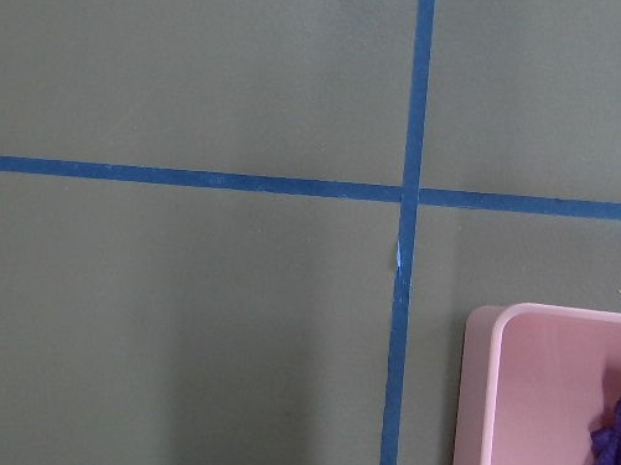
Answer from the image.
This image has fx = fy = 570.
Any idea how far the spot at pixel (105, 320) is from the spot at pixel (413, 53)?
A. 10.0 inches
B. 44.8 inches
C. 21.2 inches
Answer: A
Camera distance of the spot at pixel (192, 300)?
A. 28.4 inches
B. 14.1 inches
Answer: B
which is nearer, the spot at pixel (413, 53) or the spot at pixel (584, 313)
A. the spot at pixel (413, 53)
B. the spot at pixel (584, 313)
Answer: B
